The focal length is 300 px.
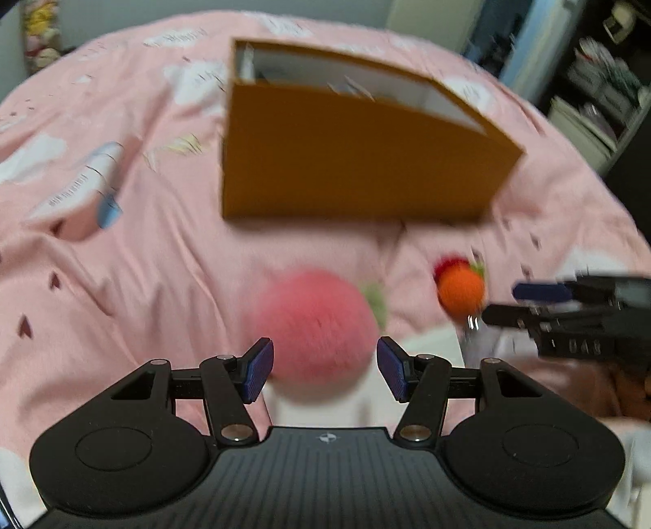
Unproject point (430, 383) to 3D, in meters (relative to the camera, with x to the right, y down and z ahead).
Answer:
(0.031, 0.033, 0.082)

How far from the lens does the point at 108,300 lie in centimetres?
15.7

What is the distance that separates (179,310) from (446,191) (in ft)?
0.84

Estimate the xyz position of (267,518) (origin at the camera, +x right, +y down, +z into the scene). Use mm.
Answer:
(-10, 41, 37)

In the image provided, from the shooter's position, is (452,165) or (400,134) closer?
(400,134)

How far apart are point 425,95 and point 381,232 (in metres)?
0.28

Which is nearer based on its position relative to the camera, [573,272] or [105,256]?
[105,256]

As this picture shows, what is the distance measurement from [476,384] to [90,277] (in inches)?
8.35

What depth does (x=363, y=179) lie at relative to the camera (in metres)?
0.24

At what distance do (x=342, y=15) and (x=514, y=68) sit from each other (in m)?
2.04

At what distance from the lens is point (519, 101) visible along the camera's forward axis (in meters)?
0.69

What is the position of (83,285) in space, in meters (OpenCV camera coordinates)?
(-0.154, 0.008, 0.147)

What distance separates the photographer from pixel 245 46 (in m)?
0.28

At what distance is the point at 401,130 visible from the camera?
0.689 ft

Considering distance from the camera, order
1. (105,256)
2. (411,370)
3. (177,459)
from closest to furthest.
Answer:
(177,459)
(411,370)
(105,256)

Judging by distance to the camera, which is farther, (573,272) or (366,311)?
(573,272)

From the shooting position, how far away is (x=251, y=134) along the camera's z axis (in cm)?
18.5

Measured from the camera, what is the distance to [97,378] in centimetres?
12.2

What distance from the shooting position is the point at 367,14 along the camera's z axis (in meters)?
1.61

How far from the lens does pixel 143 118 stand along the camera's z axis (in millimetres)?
298

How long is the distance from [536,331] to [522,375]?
0.346 feet

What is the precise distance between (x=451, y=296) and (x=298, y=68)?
326 millimetres

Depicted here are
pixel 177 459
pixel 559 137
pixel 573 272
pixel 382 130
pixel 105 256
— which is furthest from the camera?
pixel 559 137
